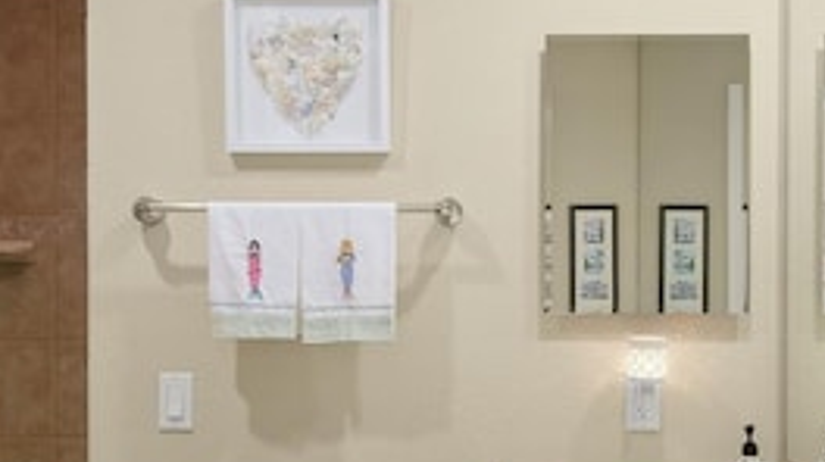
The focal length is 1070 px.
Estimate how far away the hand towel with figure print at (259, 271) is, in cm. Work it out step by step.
Edges: (253, 203), (253, 339)
Physical size ≈ 26.2 cm
Size in pixels = 339 - 203 = 136 px
Distance = focal length · physical size / size in pixels = 1070 · 26.2 / 136 = 206.1 cm
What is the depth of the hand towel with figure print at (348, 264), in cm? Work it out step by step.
Edges: (348, 203), (348, 343)
Physical size ≈ 26.8 cm
Size in pixels = 343 - 203 = 140 px
Distance = focal length · physical size / size in pixels = 1070 · 26.8 / 140 = 204.8 cm
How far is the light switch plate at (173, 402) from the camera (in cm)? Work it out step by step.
Edges: (176, 370), (174, 433)
Physical size ≈ 12.6 cm
Size in pixels = √((176 - 174)² + (433 - 370)²) = 63 px
Distance = focal length · physical size / size in pixels = 1070 · 12.6 / 63 = 214.0 cm
